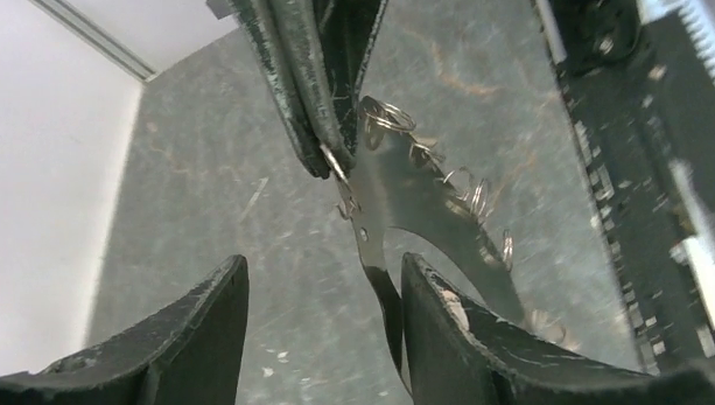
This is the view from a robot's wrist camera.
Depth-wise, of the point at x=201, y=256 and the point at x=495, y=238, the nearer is the point at x=495, y=238.
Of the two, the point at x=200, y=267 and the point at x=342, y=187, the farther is the point at x=200, y=267.
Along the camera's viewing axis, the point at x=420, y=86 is 60 cm out.
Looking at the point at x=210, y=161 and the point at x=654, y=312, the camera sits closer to the point at x=654, y=312.
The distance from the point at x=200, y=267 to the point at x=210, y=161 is 17 cm.
